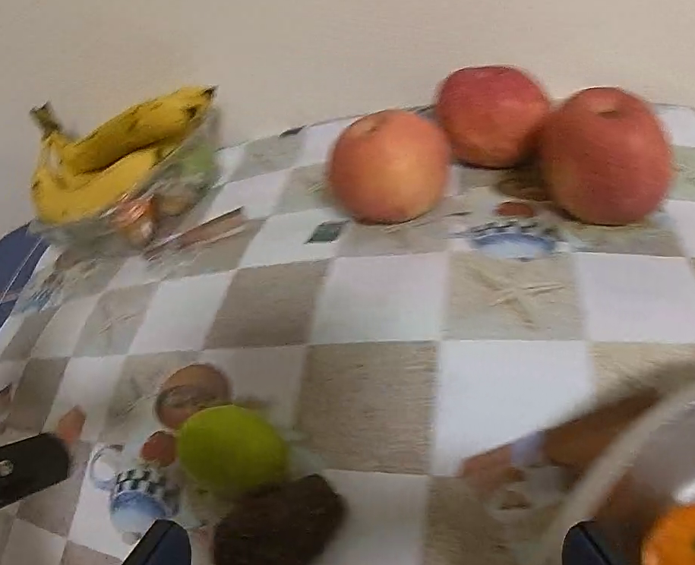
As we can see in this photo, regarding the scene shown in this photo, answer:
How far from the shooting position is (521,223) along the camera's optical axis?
0.804ft

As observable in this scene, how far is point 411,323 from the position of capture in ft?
0.701

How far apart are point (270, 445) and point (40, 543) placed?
0.573 ft

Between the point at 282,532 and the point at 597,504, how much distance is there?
0.104 metres

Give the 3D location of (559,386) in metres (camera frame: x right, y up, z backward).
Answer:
(0.085, -0.039, -0.170)

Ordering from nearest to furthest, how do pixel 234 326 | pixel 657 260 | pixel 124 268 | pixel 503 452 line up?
pixel 503 452, pixel 657 260, pixel 234 326, pixel 124 268

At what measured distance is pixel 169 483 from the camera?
20.0cm

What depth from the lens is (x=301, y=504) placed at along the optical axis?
0.150m

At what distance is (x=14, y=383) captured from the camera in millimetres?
305

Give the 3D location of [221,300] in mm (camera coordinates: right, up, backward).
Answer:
(-75, -9, -271)

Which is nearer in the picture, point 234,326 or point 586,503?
point 586,503

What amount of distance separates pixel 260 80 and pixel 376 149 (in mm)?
202

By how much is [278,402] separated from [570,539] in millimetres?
150

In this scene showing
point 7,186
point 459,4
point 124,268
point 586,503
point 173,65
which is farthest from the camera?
point 7,186

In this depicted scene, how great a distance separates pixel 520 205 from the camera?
26.1cm

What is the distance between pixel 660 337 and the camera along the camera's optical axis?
0.549 ft

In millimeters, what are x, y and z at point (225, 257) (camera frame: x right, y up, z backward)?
(-80, 18, -301)

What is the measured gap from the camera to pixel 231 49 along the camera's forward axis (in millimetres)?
366

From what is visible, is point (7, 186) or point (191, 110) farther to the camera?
point (7, 186)

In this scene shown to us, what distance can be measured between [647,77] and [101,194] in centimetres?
43.8

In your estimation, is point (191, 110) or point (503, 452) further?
point (191, 110)

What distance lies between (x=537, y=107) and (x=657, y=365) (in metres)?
0.172

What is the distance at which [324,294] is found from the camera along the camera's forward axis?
0.244 meters
